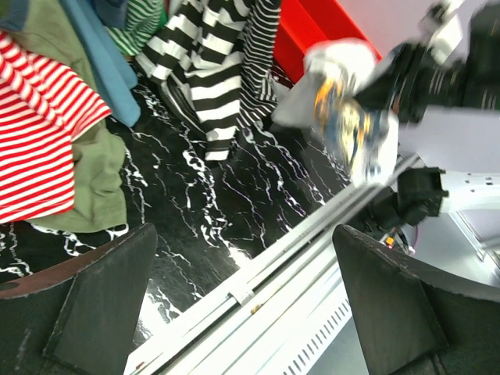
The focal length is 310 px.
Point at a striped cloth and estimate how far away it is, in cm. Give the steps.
Location: (208, 60)
Opposite edges: (147, 75), (270, 81)
Apparent span = sqrt((270 - 147)**2 + (81 - 75)**2) = 123 px
Real span ~ 19.3 cm
Depth = focal length * real span / apparent span = 310 * 19.3 / 123 = 48.6 cm
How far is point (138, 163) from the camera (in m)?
0.44
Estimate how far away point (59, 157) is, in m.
0.33
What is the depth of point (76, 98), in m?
0.35
